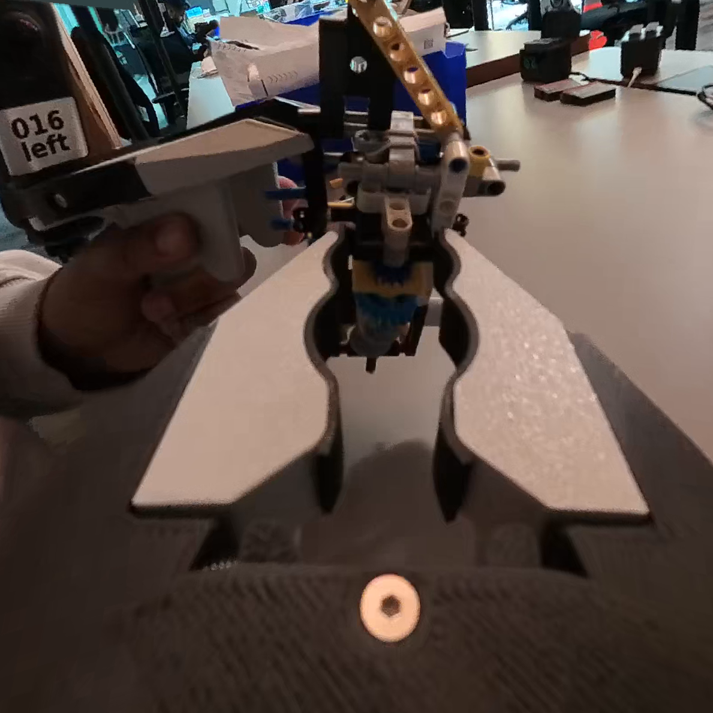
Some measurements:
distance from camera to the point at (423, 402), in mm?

252 mm

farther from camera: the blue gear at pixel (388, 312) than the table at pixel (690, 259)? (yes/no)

No

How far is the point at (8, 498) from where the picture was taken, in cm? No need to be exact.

22 cm

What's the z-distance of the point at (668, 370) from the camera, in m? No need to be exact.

0.23 m

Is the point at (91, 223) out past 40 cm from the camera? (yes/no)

No

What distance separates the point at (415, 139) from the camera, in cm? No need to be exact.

13 cm

